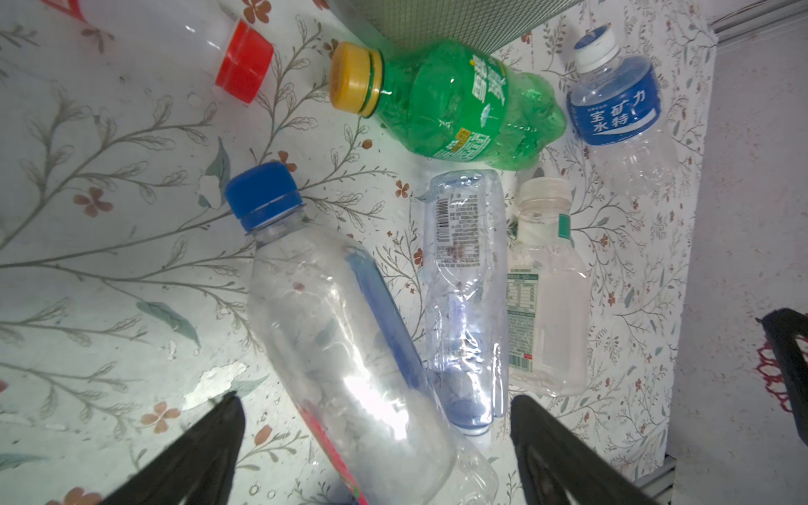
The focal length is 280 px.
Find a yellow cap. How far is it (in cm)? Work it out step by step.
Location: (349, 76)
Opposite edges: (329, 73), (382, 86)
Size in the image = sqrt((382 - 329)^2 + (86 - 73)^2) = 55 px
Real size ≈ 2.8 cm
Depth = focal length * real size / size in the image = 280 * 2.8 / 55 = 14.3 cm
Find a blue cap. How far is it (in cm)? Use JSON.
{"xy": [262, 192], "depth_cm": 12.0}
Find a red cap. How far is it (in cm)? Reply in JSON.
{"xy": [244, 61], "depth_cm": 13.0}
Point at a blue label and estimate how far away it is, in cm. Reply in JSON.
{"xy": [612, 116], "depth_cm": 25.7}
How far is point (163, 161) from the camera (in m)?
0.138
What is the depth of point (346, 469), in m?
0.132
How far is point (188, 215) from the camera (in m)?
0.144
